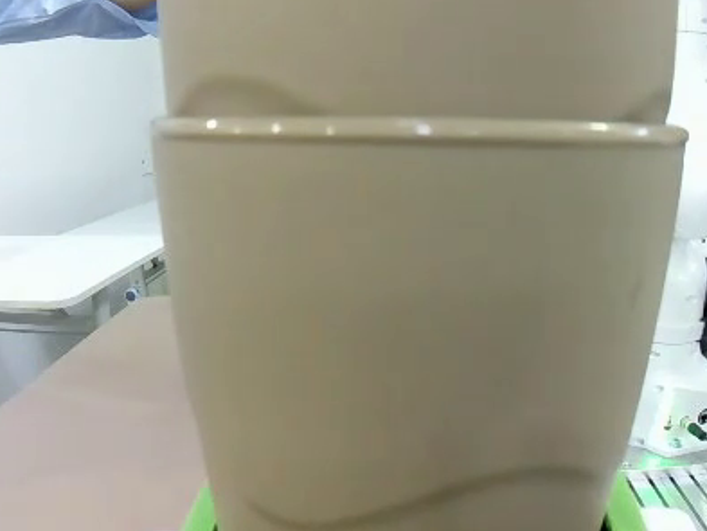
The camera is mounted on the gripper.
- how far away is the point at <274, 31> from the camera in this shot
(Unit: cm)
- 6.3 cm
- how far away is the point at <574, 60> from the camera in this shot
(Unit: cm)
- 6.2 cm
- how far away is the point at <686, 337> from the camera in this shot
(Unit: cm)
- 77.1 cm
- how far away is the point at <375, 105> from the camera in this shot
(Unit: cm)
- 6.3 cm
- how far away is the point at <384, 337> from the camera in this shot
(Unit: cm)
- 6.9 cm
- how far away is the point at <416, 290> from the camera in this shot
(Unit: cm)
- 6.7 cm
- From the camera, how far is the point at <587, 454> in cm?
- 8.1 cm
